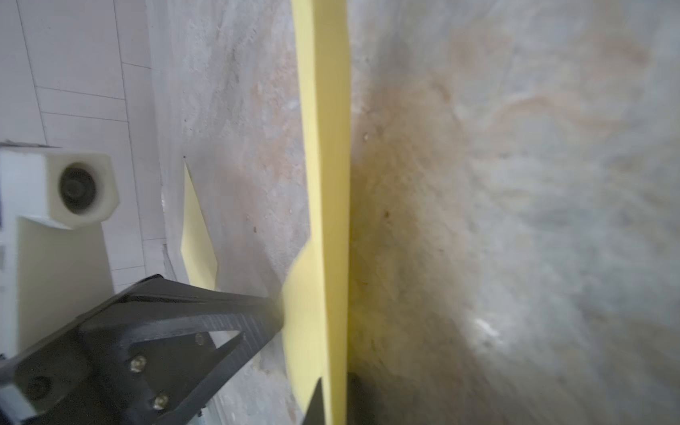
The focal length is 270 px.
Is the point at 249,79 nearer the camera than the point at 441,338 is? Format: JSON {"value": false}
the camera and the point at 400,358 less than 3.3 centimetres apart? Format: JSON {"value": false}
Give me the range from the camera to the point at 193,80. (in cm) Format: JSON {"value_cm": 25.6}
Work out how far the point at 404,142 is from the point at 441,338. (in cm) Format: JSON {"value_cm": 4.7}
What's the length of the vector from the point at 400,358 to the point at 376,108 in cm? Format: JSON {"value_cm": 6.8}
